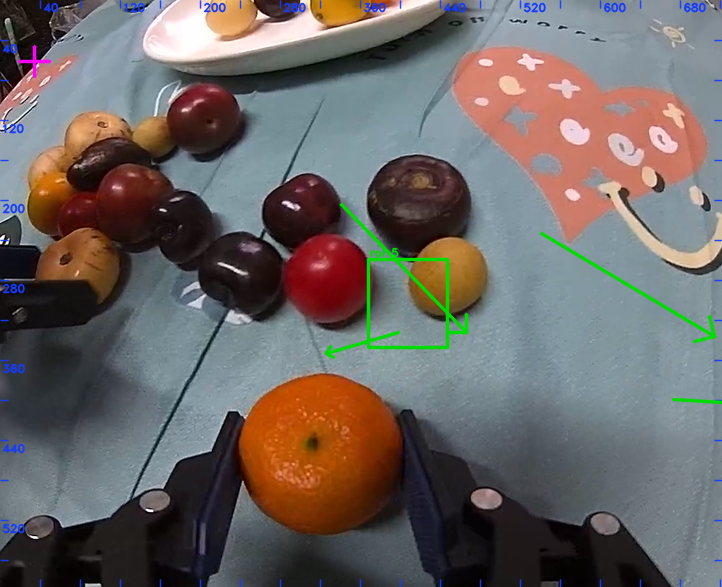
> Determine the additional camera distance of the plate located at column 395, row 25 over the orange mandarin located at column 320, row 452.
10.6cm
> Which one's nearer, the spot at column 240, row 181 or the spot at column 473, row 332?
the spot at column 473, row 332
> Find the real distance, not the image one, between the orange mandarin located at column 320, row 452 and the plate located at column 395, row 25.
21.8cm
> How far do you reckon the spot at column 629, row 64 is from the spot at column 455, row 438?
25.9cm
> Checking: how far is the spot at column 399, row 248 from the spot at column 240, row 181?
9.1cm
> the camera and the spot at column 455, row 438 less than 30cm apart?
yes
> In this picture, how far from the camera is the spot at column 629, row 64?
19.7cm
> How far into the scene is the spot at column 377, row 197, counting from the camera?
15.3cm
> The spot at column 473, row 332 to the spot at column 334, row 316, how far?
4.9cm
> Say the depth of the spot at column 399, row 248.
15.4cm
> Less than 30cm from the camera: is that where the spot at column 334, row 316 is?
yes
